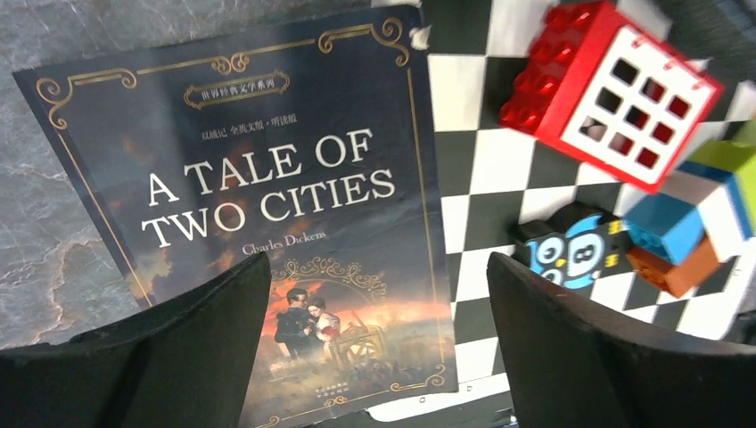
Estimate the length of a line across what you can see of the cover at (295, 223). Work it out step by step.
Physical size ~ 14.6 cm
Endpoints: (113, 256), (440, 198)
Size in pixels = sqrt((440 - 113)**2 + (256 - 198)**2) = 332 px
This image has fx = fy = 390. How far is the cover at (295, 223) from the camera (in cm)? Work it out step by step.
Depth = focal length * physical size / size in pixels = 390 * 14.6 / 332 = 17.2 cm
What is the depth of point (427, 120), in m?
0.17
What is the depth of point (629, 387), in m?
0.06
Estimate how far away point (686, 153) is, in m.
0.26
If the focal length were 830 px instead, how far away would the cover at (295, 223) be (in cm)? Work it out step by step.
Depth = focal length * physical size / size in pixels = 830 * 14.6 / 332 = 36.5 cm
